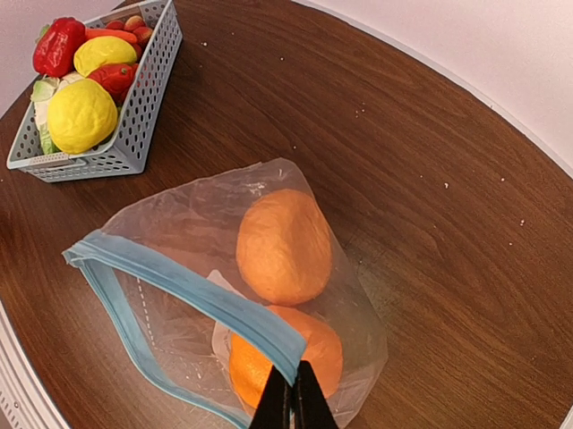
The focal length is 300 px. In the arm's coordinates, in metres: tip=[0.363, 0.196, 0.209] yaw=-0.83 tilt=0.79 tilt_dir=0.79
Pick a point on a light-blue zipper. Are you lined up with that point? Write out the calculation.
Light-blue zipper: pixel (247, 323)
Spot straight below the gripper: (306, 342)
Error right in the picture ≈ -0.013 m
Error up in the picture ≈ 0.017 m
Picture right, in the arm's axes = (cos(yaw), sin(yaw)) = (cos(-0.83), sin(-0.83)) = (0.675, -0.738)
Picture up, in the arm's axes = (-sin(yaw), cos(yaw)) = (0.738, 0.675)
Move = error right × picture right + error up × picture up = -0.013 × (0.675, -0.738) + 0.017 × (0.738, 0.675) = (0.004, 0.021) m
New position = tip + move = (0.363, 0.196) + (0.004, 0.021) = (0.367, 0.217) m
Distance to move = √(0.004² + 0.021²) = 0.021 m
Lined up (within 0.02 m)? 0.021 ≥ 0.02, so no
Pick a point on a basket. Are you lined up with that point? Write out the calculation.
Basket: pixel (120, 155)
Spot straight below the gripper: (306, 342)
Error right in the picture ≈ -0.199 m
Error up in the picture ≈ 0.189 m
Picture right, in the arm's axes = (cos(yaw), sin(yaw)) = (cos(-0.83), sin(-0.83)) = (0.675, -0.738)
Picture up, in the arm's axes = (-sin(yaw), cos(yaw)) = (0.738, 0.675)
Move = error right × picture right + error up × picture up = -0.199 × (0.675, -0.738) + 0.189 × (0.738, 0.675) = (0.005, 0.274) m
New position = tip + move = (0.363, 0.196) + (0.005, 0.274) = (0.368, 0.470) m
Distance to move = √(0.005² + 0.274²) = 0.274 m
Lined up (within 0.02 m)? 0.274 ≥ 0.02, so no
